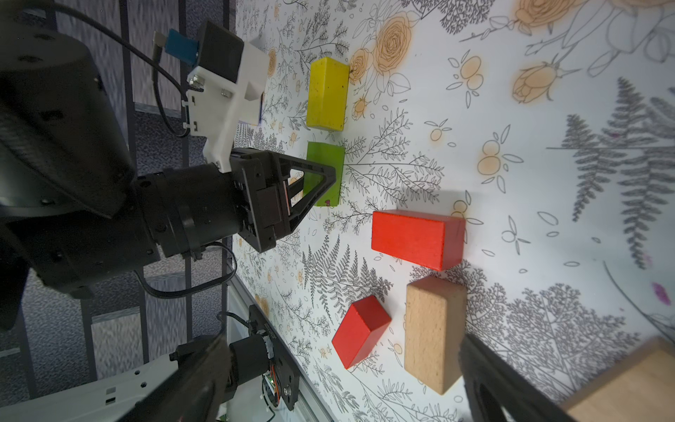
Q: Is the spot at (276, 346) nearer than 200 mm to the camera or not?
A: No.
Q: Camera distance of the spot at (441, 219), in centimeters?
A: Around 14.9 cm.
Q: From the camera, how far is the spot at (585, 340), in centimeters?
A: About 11.8 cm.
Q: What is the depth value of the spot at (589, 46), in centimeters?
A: 11.3 cm.
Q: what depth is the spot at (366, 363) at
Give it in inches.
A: 9.5 in.
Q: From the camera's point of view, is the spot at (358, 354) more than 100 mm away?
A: Yes.
